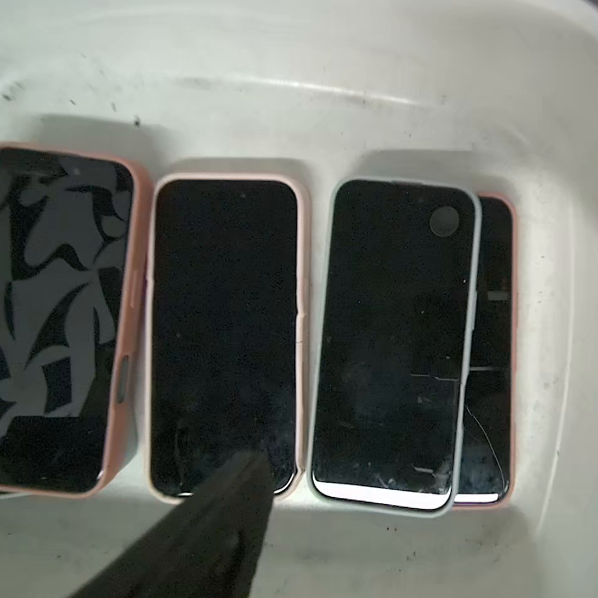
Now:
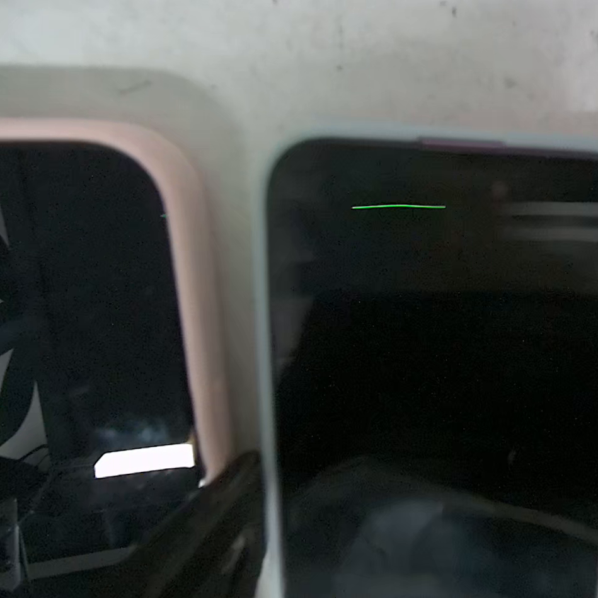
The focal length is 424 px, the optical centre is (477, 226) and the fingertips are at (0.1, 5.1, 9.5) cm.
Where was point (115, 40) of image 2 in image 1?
[286, 148]
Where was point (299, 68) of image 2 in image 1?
[349, 157]
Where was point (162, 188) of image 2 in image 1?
[297, 197]
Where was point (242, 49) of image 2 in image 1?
[329, 151]
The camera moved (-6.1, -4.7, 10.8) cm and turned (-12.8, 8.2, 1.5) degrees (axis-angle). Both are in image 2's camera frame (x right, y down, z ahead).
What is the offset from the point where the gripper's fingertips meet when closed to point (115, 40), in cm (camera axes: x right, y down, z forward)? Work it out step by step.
In image 1: (286, 148)
Lens distortion: small
Corrected for the turn = (286, 148) rotated by (12.8, -8.2, -1.5) degrees = (186, 39)
Shift in x = 186 - 115 = 71 px
Pixels from centre = 186 - 477 = -291 px
Depth = (focal length * move right - pixels from centre * move ahead) / shift = (424 * (-6.1) - (-291) * 10.8) / 71 = (-2586.4 - (-3142.8)) / 71 = 556.4 / 71 = 7.8 cm
Right of the camera ~ -6.6 cm
Down from the camera ~ -3.2 cm
From the fingertips = (right, down, depth) - fingertips = (-6.6, -3.2, 7.8) - (0.1, 5.1, 9.5) = (-6.7, -8.3, -1.7) cm
Between the fingers? no
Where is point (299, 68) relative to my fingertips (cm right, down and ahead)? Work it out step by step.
In image 1: (349, 157)
Lens distortion: small
Corrected for the turn = (349, 157) rotated by (12.8, -8.2, -1.5) degrees = (264, 52)
Shift in x = 264 - 299 = -35 px
Pixels from centre = 264 - 477 = -213 px
Depth = (focal length * move right - pixels from centre * move ahead) / shift = (424 * (-6.1) - (-213) * 10.8) / (-35) = (-2586.4 - (-2300.4)) / (-35) = -286 / (-35) = 8.2 cm
Right of the camera ~ -3.5 cm
Down from the camera ~ -2.9 cm
From the fingertips = (right, down, depth) - fingertips = (-3.5, -2.9, 8.2) - (0.1, 5.1, 9.5) = (-3.6, -8.0, -1.3) cm
Between the fingers? no
